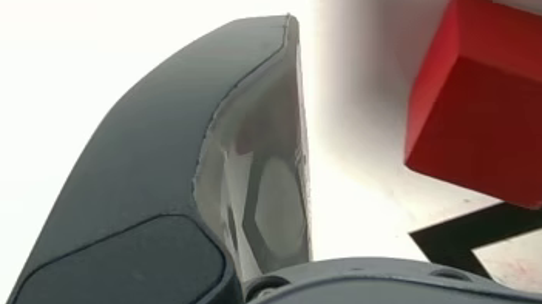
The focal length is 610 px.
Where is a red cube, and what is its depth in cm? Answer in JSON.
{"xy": [508, 99], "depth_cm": 15.3}
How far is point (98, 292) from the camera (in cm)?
6.8
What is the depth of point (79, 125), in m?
0.246
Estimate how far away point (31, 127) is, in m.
0.252
